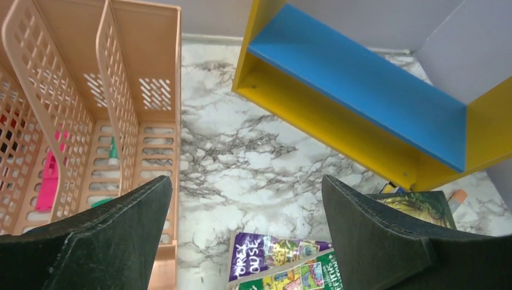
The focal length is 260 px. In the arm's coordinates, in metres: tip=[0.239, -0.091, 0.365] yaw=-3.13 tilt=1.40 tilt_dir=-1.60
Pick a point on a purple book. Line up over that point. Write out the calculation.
Purple book: at (260, 252)
Going straight down, the gripper lands at: (203, 260)
Offset right in the image ≈ 0.090 m
Offset up in the image ≈ 0.010 m
Image right, in the arm's axes = (cos(yaw), sin(yaw)) = (cos(-3.13), sin(-3.13)) = (-1.000, -0.012)
Image up, in the arm's axes = (-sin(yaw), cos(yaw)) = (0.012, -1.000)
Move = offset right × image right + offset up × image up = 0.090 × (-1.000, -0.012) + 0.010 × (0.012, -1.000) = (-0.090, -0.011) m
Target = tip + move = (0.239, -0.091) + (-0.090, -0.011) = (0.149, -0.102) m
Length of the move = √((-0.090)² + (-0.011)²) = 0.091 m
Lined up to begin with (within 0.02 m)? 0.091 ≥ 0.02, so no
